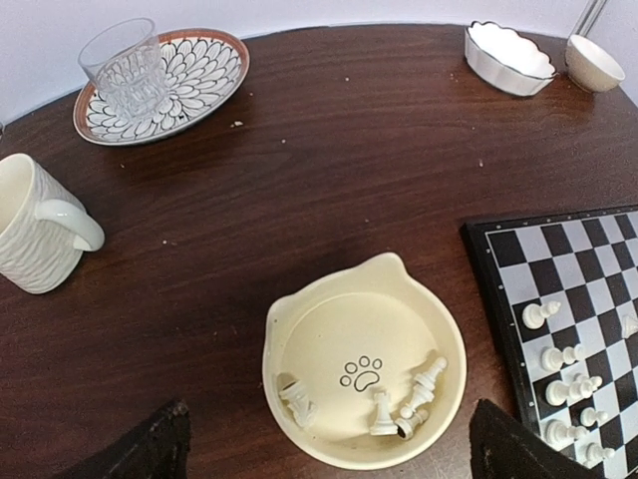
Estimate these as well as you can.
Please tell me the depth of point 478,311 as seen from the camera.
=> Depth: 9.7 inches.
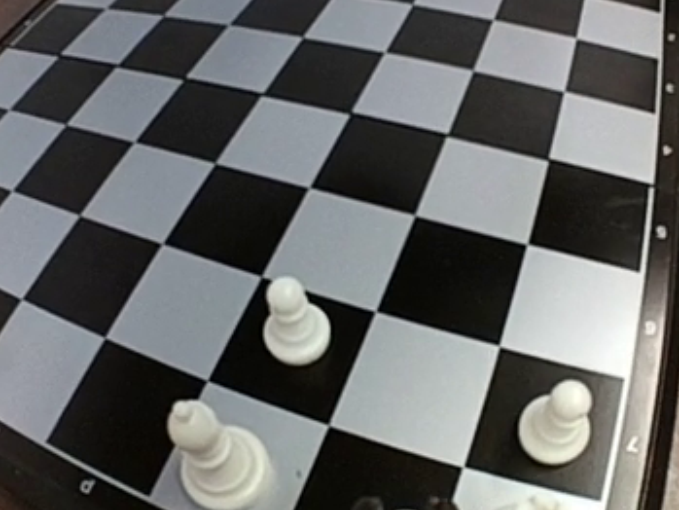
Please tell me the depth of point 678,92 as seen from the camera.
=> Depth: 7.8 inches.
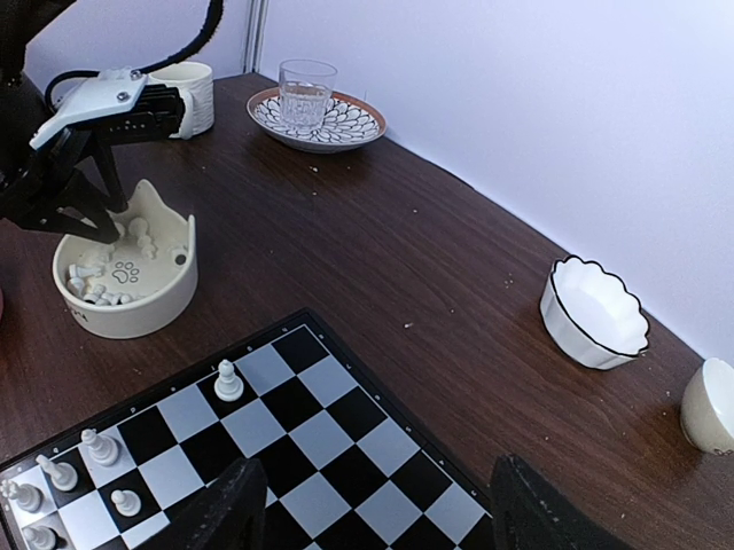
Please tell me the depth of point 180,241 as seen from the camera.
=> Depth: 12.5 inches.
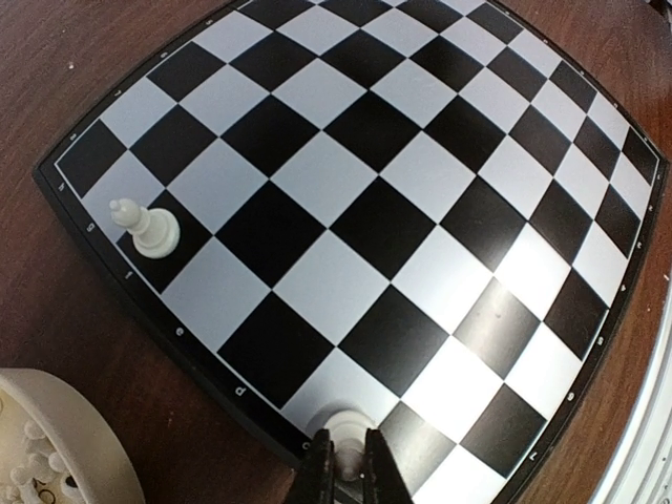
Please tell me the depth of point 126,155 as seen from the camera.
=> Depth: 5.3 inches.
